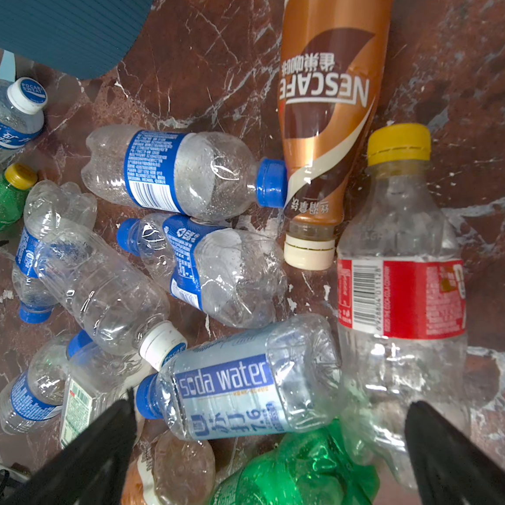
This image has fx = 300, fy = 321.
Prompt: Which way along the image's horizontal axis does the brown bottle located at [336, 17] need to go to meet the white cap located at [25, 91]? Reply with left or right.
Response: left

Prompt: Which way does the blue-labelled bottle located at [255, 382] need to move relative to the camera to reach the white cap located at [25, 91], farther or closer?
Response: farther

Prompt: Would a person carrying the white cap located at [25, 91] over to the blue-labelled bottle located at [255, 382] have to move it toward the right or the left side of the photo?
Response: right

Prompt: in the photo, does the blue-labelled bottle located at [255, 382] have to go down or up to get to the brown bottle located at [336, 17]?
Response: up

Prompt: With respect to the white cap located at [25, 91], does the blue-labelled bottle located at [255, 382] appear down or up in the frame?
Response: down

Prompt: depth relative to the camera, the white cap located at [25, 91] vs the brown bottle located at [336, 17]: farther or closer?
Response: farther

